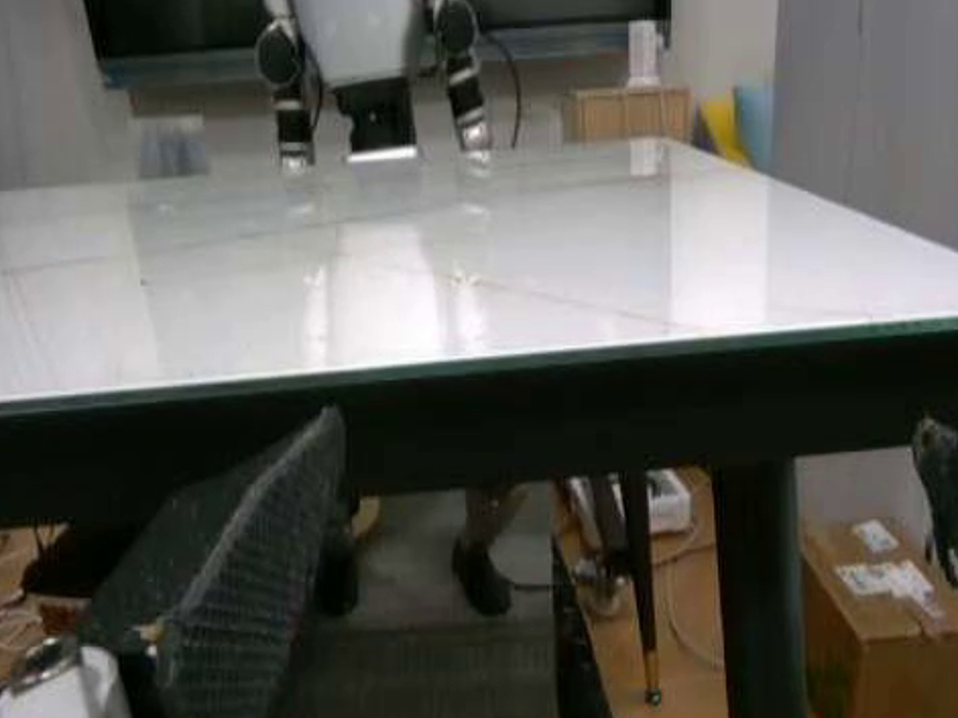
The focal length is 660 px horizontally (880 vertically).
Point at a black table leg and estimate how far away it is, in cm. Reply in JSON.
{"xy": [755, 501], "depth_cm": 35.2}
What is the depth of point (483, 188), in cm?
63.0
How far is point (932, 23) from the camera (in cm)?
110.3
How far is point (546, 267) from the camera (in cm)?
35.4
